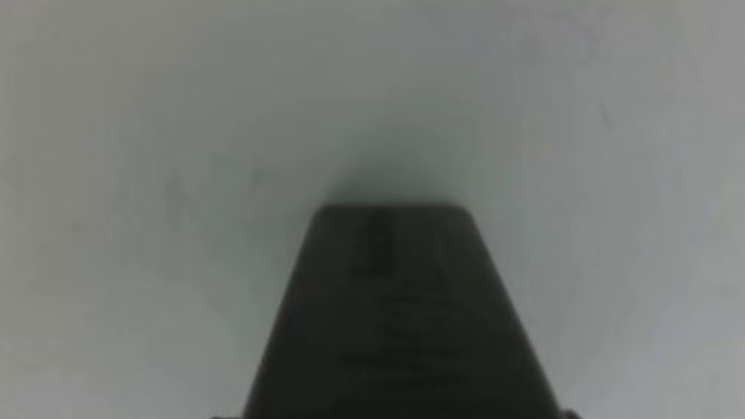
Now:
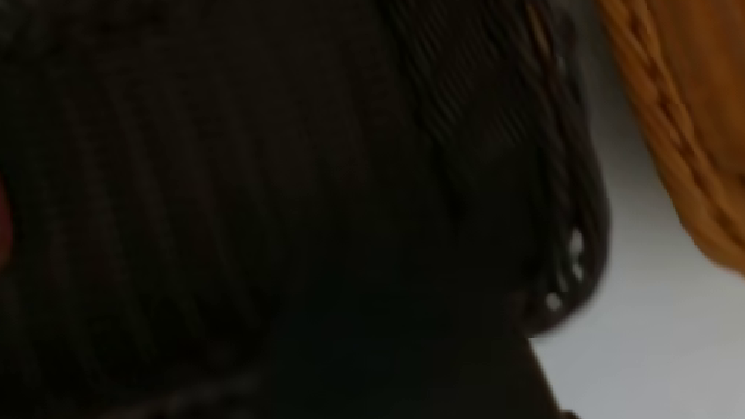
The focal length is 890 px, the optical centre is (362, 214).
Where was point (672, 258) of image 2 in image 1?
out of view
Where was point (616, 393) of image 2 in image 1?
out of view
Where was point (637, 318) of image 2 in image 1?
out of view
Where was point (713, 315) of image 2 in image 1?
out of view
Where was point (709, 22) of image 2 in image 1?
out of view
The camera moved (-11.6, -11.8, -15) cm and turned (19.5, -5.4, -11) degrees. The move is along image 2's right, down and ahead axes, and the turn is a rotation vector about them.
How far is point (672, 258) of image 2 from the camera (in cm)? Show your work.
Match in image 1: out of view, so can't triangulate
Depth ~ 32.4 cm
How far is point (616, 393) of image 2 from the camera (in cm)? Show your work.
Match in image 1: out of view, so can't triangulate
Depth ~ 31.9 cm
